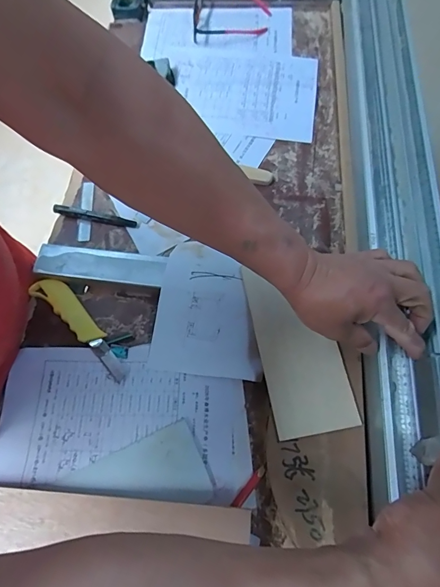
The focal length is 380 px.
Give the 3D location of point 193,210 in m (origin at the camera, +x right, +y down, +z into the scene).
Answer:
(-0.022, -0.069, 0.318)

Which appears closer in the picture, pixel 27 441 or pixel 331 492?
pixel 331 492

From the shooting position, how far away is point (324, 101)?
689mm

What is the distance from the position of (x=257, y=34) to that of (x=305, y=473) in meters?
0.784

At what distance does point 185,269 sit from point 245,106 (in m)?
0.352

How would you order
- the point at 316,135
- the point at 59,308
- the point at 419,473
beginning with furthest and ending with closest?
the point at 316,135, the point at 59,308, the point at 419,473

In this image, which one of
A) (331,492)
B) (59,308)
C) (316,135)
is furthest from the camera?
(316,135)

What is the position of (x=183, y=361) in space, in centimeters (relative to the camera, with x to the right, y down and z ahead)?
(-4.9, 9.1, 51.4)

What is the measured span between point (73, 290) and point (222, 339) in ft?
0.773

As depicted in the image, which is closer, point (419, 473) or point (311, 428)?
point (419, 473)

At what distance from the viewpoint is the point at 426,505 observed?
0.282m

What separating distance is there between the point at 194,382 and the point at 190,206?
267 millimetres

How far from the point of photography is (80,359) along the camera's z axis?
52.1cm

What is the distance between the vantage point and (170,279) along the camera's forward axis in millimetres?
537

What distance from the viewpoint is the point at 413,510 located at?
281mm

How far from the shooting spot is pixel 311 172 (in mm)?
634

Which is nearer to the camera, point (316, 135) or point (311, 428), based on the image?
point (311, 428)

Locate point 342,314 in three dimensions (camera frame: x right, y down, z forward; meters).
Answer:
(0.120, 0.020, 0.372)

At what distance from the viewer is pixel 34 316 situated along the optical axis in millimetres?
552

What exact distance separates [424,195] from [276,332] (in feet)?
0.846

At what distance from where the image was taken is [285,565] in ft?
0.786

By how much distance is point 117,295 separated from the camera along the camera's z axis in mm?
568

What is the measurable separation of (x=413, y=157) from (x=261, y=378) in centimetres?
36.4
